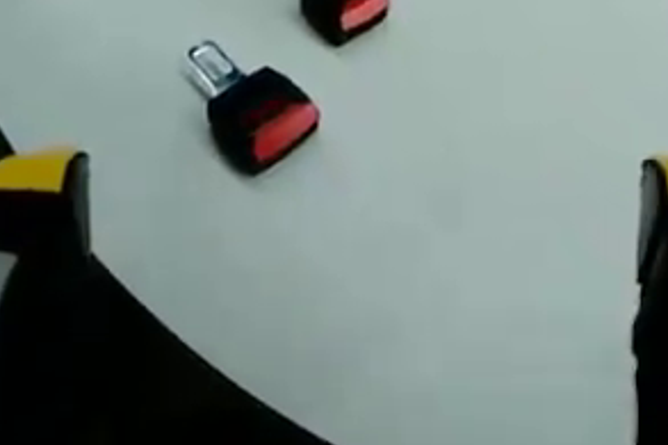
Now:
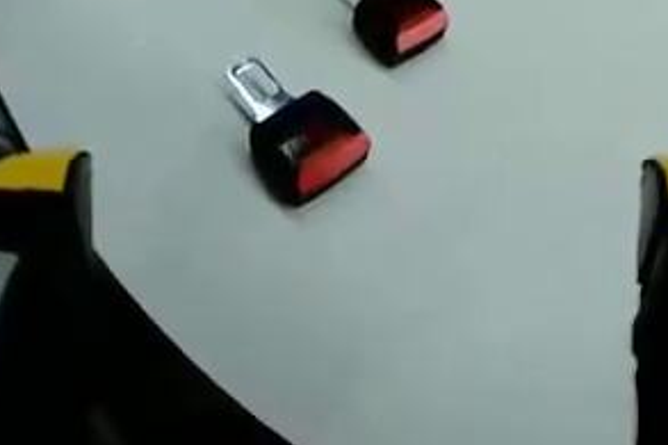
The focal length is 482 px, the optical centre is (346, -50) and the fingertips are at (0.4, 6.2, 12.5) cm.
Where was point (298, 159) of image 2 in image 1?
[252, 130]
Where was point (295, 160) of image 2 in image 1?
[250, 132]
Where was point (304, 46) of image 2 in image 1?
[255, 30]
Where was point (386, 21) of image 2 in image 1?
[331, 3]
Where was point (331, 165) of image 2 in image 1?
[283, 135]
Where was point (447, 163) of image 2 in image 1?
[396, 133]
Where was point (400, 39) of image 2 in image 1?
[344, 19]
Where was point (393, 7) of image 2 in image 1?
out of view
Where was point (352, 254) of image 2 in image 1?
[314, 224]
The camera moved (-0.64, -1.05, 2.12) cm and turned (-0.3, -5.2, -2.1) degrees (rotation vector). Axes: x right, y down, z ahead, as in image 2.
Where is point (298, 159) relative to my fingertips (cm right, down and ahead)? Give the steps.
In image 1: (252, 130)
Lens distortion: too large to triangulate
Estimated depth ≈ 21.7 cm
Right of the camera ≈ -2.4 cm
Down from the camera ≈ 10.1 cm
Offset = (right, down, depth) - fingertips = (-2.4, 10.1, 21.7) - (0.4, 6.2, 12.5) = (-2.8, 3.9, 9.2) cm
Would the fingertips close on that exact spot? no
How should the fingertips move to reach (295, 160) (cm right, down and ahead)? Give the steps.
In image 1: (250, 132)
Lens distortion: too large to triangulate
Estimated depth ≈ 21.6 cm
Right of the camera ≈ -2.5 cm
Down from the camera ≈ 10.1 cm
Offset = (right, down, depth) - fingertips = (-2.5, 10.1, 21.6) - (0.4, 6.2, 12.5) = (-2.9, 3.9, 9.1) cm
Would the fingertips close on that exact spot? no
